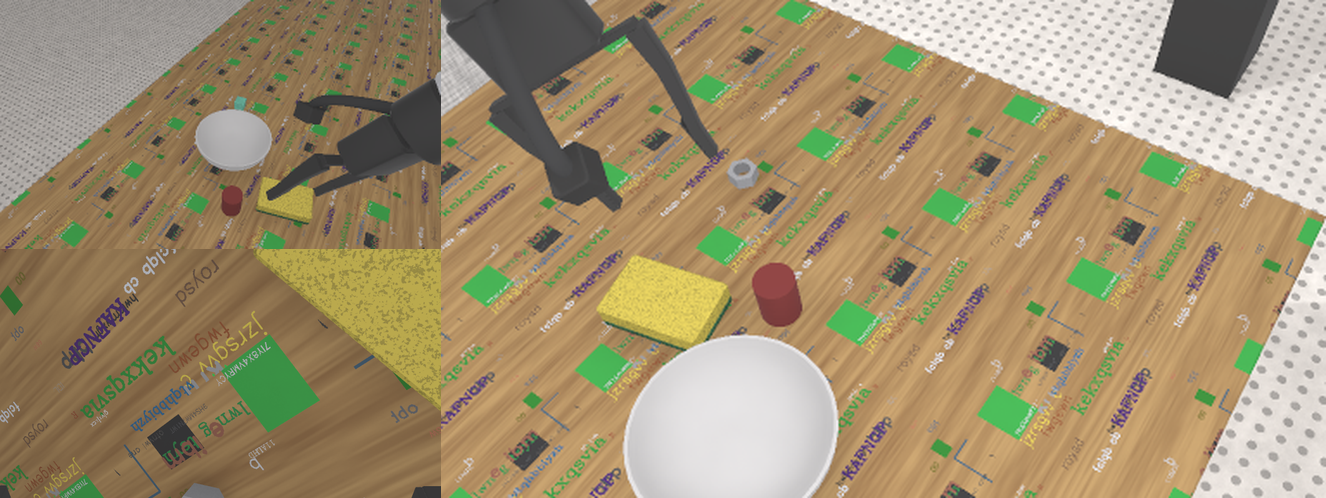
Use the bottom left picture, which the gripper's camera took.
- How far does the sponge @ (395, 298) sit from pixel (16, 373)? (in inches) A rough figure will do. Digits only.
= 9
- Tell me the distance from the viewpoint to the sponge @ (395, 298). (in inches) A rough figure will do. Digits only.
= 6
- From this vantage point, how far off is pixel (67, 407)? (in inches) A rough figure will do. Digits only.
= 11
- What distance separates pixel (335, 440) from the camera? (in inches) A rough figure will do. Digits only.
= 8
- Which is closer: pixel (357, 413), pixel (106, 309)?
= pixel (357, 413)
